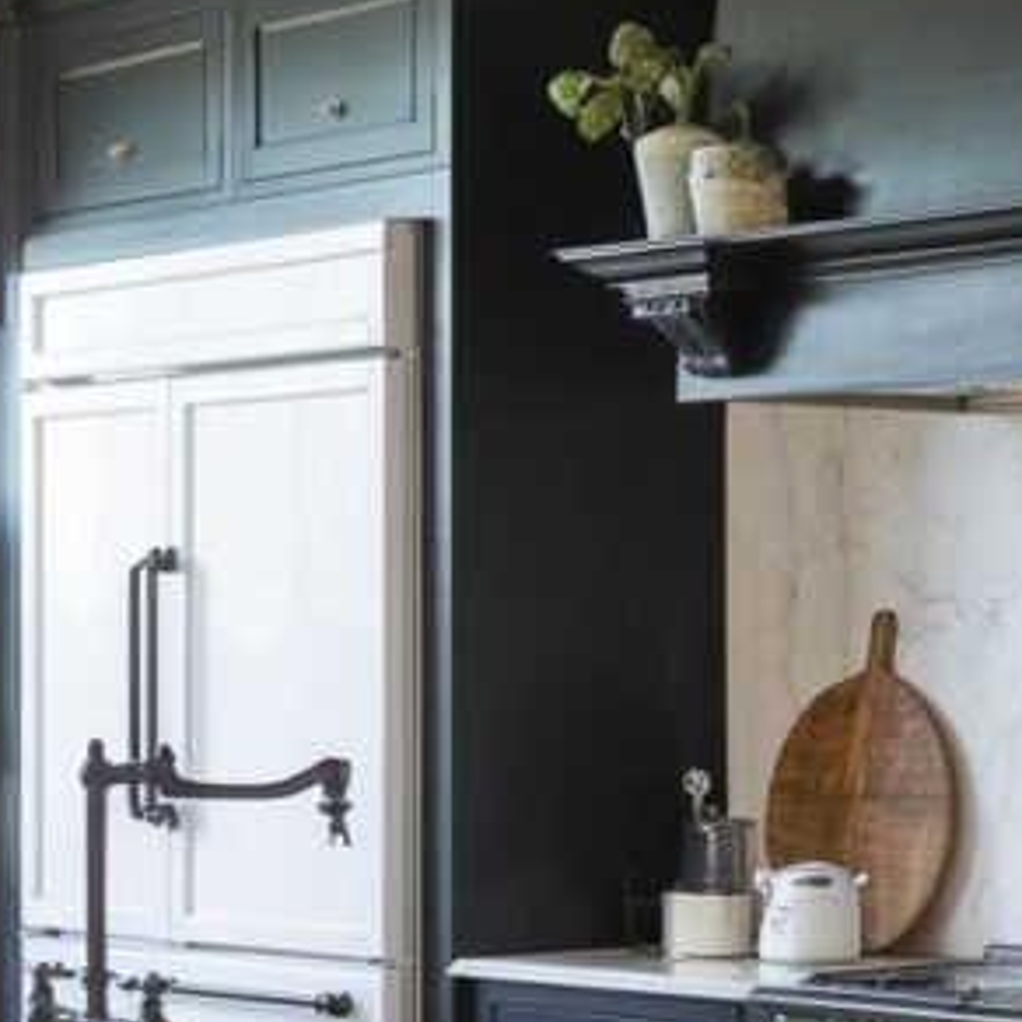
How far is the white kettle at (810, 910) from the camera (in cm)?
593.0
